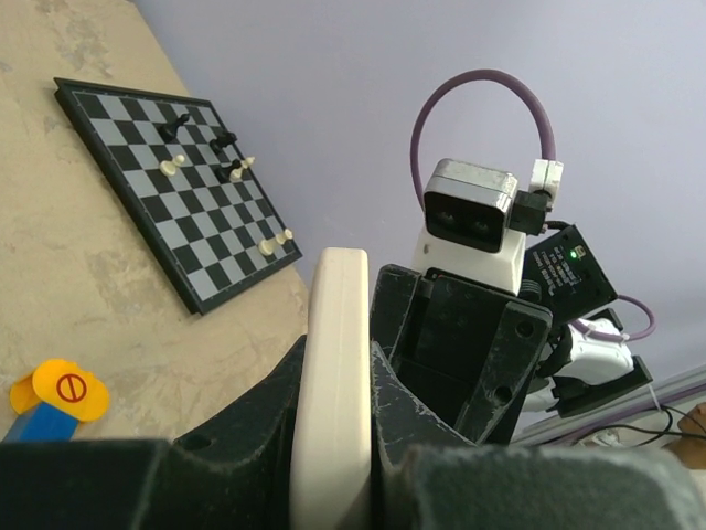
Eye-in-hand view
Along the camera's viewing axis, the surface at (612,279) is 74 centimeters out.
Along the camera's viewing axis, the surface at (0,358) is 37 centimeters out.
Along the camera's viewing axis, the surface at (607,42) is 68 centimeters out.
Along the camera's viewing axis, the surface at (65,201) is 50 centimeters out.
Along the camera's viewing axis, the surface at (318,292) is 10 centimeters out.
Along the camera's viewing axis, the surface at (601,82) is 69 centimeters out.
